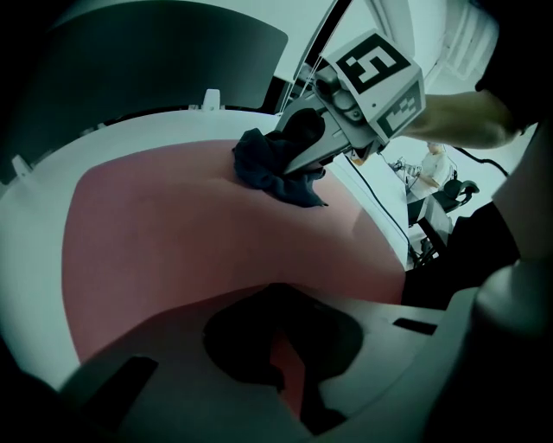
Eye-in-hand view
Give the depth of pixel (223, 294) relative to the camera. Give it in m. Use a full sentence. The z-distance from the camera to pixel (223, 294) is 0.100 meters.
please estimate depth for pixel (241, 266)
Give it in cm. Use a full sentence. Looking through the camera, pixel (241, 266) is about 11.2 centimeters away.
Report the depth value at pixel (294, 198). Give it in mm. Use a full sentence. Pixel (294, 198) appears at a camera distance of 159 millimeters.
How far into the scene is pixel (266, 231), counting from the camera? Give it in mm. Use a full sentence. Pixel (266, 231) appears at a camera distance of 134 millimeters.
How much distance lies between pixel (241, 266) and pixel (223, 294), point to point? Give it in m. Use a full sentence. A string stretched from pixel (241, 266) to pixel (223, 294) would measure 0.029 meters.
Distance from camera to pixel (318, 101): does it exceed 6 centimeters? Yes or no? Yes
